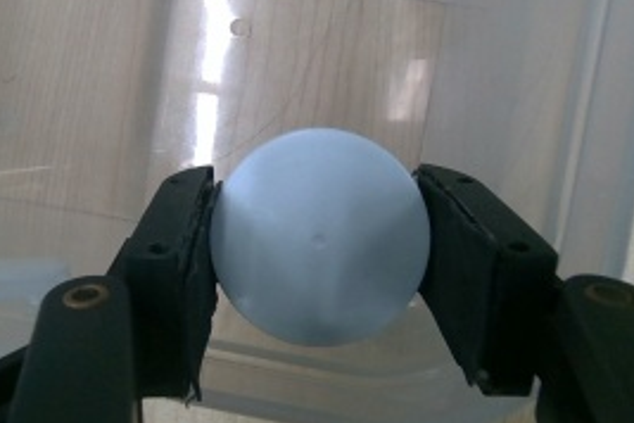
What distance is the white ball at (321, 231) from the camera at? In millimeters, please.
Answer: 79
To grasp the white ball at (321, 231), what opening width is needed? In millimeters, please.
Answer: 35
